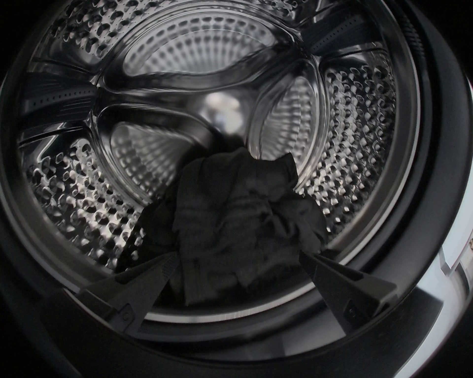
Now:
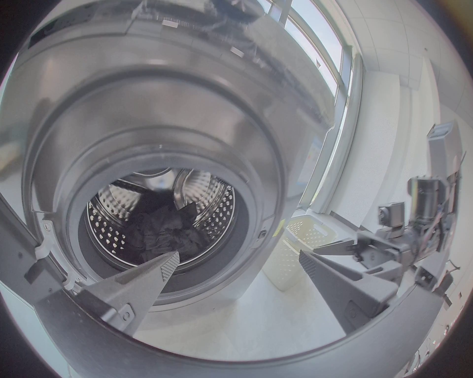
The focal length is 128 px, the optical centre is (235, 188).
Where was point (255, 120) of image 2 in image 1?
out of view
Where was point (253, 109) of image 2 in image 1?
out of view
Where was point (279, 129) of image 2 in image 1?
out of view
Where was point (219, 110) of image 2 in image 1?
out of view
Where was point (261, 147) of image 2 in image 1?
out of view
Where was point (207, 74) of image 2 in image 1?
out of view
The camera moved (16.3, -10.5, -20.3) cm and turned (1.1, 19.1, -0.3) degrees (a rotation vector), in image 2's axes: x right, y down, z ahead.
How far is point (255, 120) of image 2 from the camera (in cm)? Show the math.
Match in image 1: out of view, so can't triangulate
Estimated depth ≈ 13.8 cm
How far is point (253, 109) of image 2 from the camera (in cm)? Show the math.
Match in image 1: out of view, so can't triangulate
Estimated depth ≈ 12.9 cm
